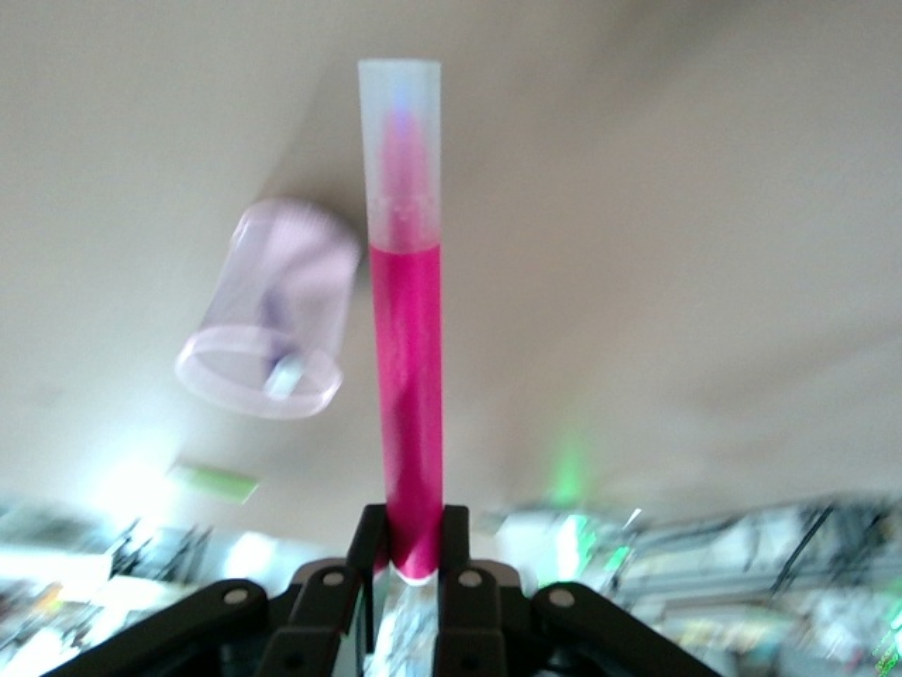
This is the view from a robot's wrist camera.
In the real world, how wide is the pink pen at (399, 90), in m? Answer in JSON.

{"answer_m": 0.014}

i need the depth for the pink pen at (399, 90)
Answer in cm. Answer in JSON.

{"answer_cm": 9.7}

